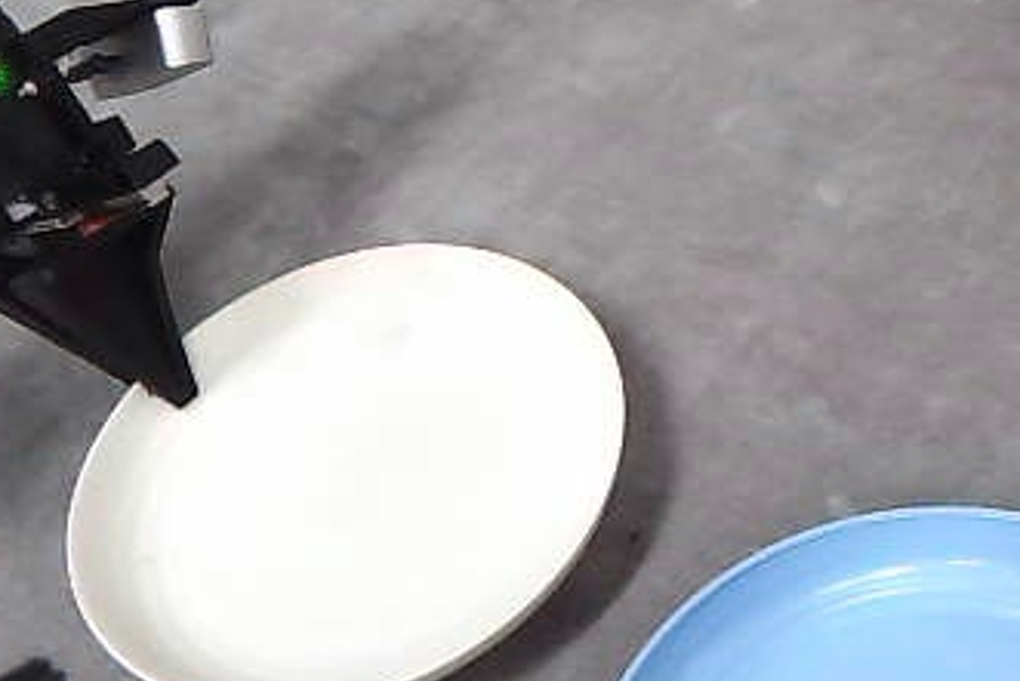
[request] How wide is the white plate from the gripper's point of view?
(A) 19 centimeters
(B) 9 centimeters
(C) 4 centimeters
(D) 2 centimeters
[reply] (A) 19 centimeters
